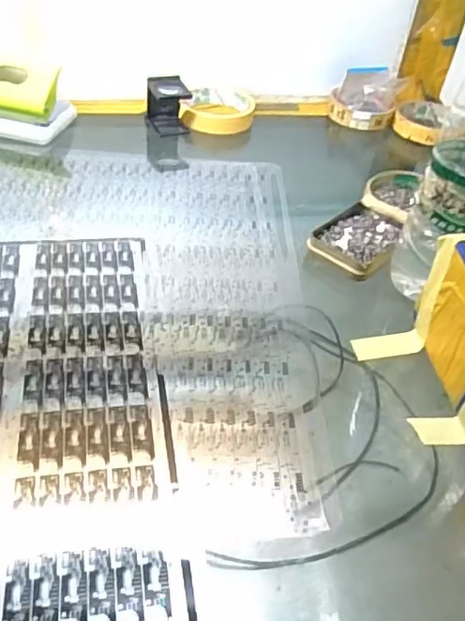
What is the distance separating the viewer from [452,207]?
39.7cm

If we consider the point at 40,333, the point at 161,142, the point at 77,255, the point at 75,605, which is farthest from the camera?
the point at 161,142

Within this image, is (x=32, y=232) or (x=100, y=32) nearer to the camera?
(x=32, y=232)

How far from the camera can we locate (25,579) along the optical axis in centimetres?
26.9

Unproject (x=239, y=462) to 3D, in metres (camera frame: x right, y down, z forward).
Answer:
(0.004, 0.088, 0.332)

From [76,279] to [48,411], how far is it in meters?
0.128

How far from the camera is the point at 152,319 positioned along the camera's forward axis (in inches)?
16.26

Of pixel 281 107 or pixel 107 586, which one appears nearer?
pixel 107 586

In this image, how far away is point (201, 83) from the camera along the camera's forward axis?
799 mm

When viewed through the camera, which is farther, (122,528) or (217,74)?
(217,74)

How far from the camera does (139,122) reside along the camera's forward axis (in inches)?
26.70

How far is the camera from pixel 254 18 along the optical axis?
758 millimetres

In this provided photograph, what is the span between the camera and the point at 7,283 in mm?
426

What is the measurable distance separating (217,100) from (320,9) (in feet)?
0.608

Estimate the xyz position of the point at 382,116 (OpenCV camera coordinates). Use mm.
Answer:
(183, -236, 702)

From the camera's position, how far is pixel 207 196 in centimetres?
54.9

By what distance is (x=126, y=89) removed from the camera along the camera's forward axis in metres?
0.771

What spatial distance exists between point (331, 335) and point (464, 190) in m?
0.254

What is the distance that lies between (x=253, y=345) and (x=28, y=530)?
0.187 m

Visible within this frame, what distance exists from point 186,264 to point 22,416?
7.30 inches

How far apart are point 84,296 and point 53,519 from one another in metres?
0.177

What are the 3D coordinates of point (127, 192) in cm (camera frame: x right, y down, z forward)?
(-9.9, -11.2, 54.0)

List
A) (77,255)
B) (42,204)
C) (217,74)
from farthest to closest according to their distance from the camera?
(217,74), (42,204), (77,255)
